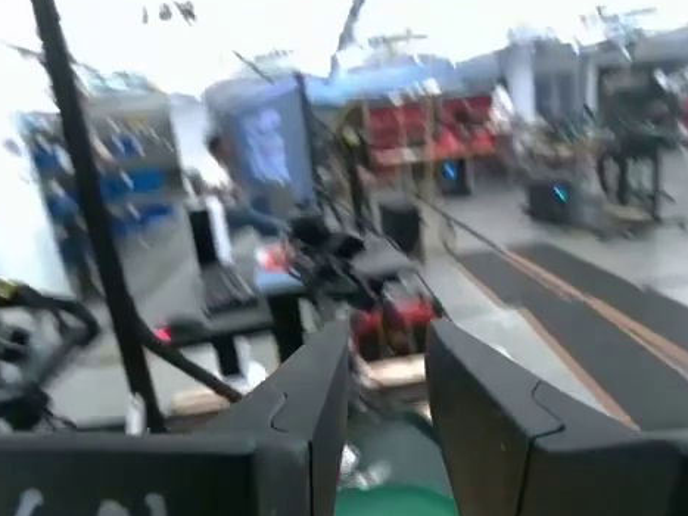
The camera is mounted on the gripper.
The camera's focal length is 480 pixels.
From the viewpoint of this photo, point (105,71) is four hundred eleven centimetres away.
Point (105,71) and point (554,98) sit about four hundred thirty-three centimetres from each other.
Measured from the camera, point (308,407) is seven centimetres away.
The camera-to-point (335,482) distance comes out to eight centimetres.
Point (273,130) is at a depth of one hundred twenty-nine centimetres.
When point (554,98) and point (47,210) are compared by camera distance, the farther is point (554,98).
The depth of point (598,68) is four hundred seventy-five centimetres.
